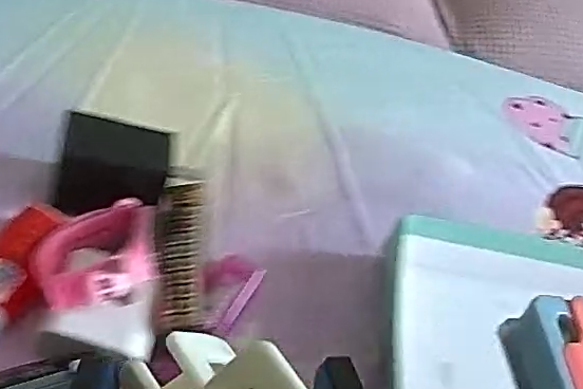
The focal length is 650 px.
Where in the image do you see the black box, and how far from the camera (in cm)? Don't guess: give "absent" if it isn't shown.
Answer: (x=113, y=155), 27.8 cm
